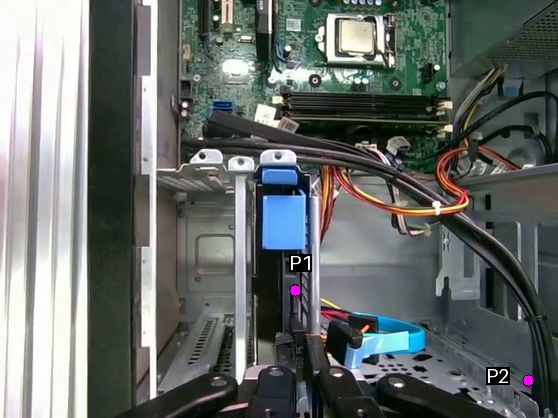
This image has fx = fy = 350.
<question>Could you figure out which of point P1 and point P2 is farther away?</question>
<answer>Point P2 lies farther out.</answer>
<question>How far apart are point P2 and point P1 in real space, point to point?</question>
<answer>It comes to 6.9 in.</answer>
